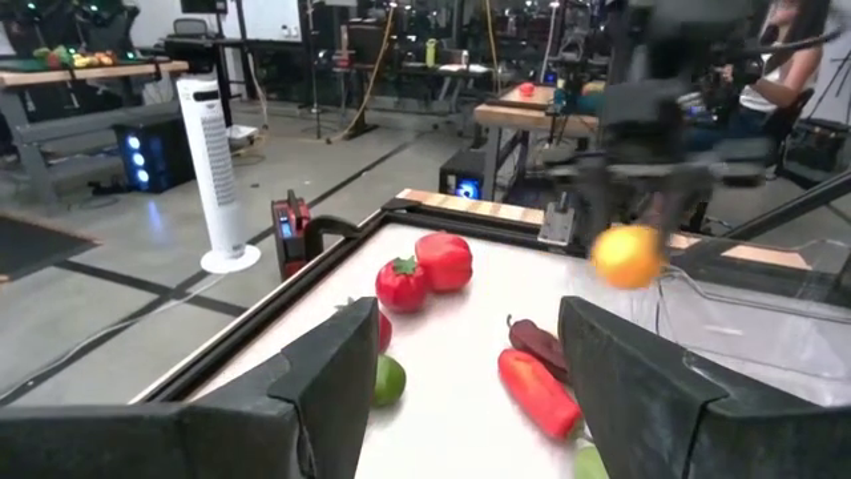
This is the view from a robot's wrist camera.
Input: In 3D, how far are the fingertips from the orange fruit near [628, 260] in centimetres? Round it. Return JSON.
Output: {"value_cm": 27}
